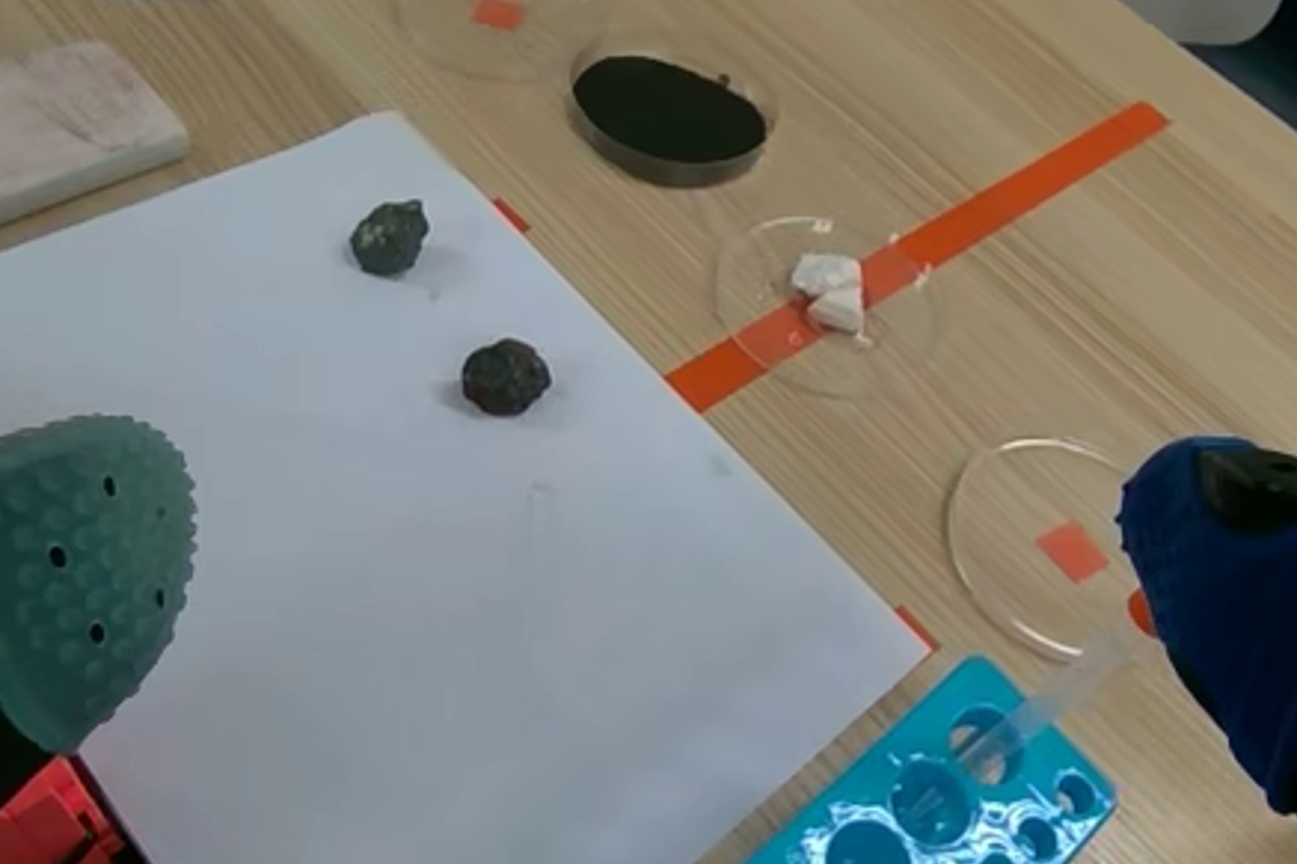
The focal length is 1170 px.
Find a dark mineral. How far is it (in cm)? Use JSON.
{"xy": [503, 375], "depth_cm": 38.2}
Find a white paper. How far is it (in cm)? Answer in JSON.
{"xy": [491, 666], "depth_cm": 34.0}
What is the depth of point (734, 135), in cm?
49.3
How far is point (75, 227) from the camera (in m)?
0.395
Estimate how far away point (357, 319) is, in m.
0.400
